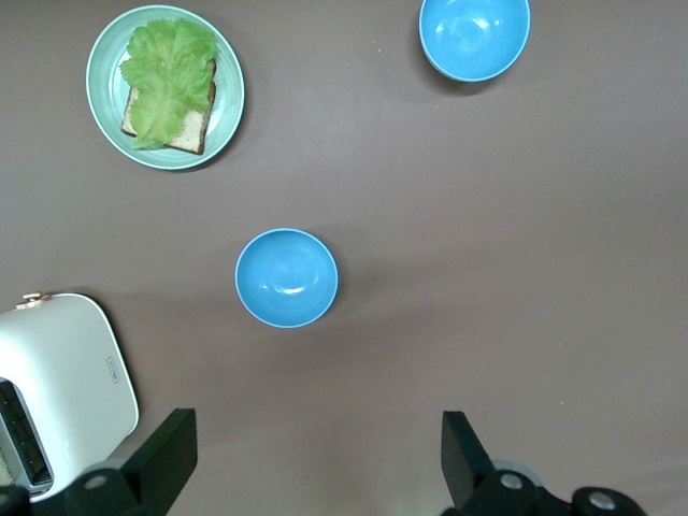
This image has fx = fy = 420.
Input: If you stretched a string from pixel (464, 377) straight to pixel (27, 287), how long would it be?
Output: Straight line: 0.660 meters.
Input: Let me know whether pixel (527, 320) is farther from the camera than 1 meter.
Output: No
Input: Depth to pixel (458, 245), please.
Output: Maybe 0.602 meters.
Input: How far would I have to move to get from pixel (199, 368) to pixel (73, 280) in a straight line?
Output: Just about 0.221 meters.
